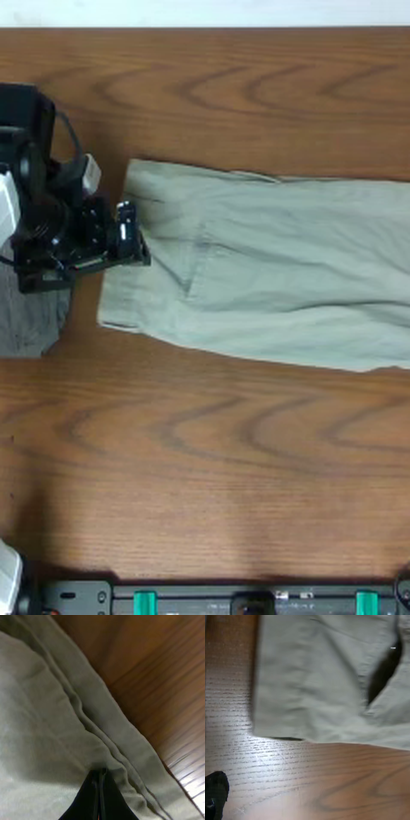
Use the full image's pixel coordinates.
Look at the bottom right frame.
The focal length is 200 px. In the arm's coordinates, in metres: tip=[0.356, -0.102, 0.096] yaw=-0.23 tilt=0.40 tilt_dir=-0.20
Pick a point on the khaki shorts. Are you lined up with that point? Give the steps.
Khaki shorts: at (325, 674)
Where the gripper would land: (276, 701)
Offset right in the image: about 0.049 m
Offset up in the image: about 0.022 m
Image right, in the arm's axes = (cos(yaw), sin(yaw)) = (cos(-0.23), sin(-0.23)) = (0.974, -0.228)
Image up, in the arm's axes = (-sin(yaw), cos(yaw)) = (0.228, 0.974)
Move = offset right * image right + offset up * image up = 0.049 * (0.974, -0.228) + 0.022 * (0.228, 0.974) = (0.053, 0.010) m
Target = tip + move = (0.356, -0.102) + (0.053, 0.010) = (0.409, -0.092) m
Distance to move = sqrt(0.053^2 + 0.010^2) = 0.054 m
Lined up (within 0.02 m)? 0.054 >= 0.02, so no
